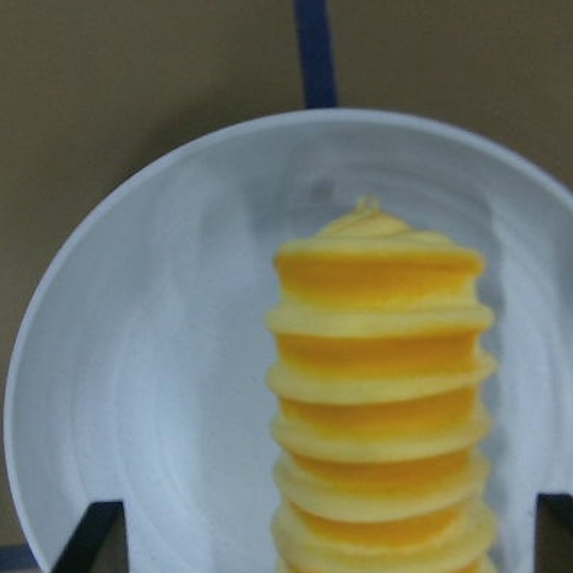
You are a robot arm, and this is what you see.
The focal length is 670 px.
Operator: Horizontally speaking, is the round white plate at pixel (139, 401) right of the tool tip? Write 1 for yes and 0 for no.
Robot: 0
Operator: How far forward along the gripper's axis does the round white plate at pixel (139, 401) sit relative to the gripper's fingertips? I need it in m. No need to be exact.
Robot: About 0.07 m
